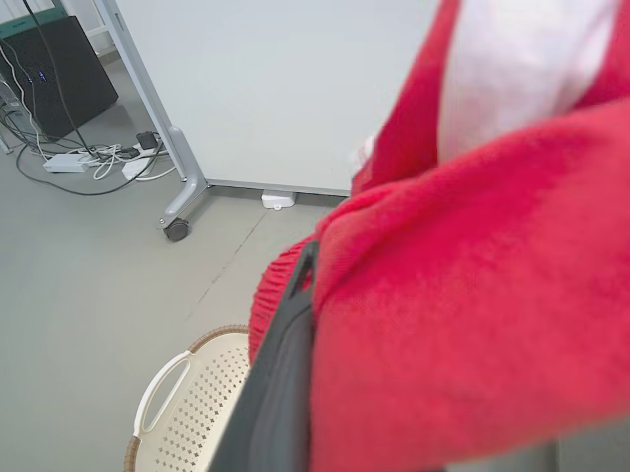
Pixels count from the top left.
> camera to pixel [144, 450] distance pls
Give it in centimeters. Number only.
39.7
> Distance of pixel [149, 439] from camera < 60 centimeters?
yes
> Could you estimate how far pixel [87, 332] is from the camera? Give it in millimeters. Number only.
711
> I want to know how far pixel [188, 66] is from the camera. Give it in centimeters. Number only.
70.3
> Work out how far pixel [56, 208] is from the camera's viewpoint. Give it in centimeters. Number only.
112.2
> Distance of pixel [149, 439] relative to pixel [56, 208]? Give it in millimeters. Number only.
1059
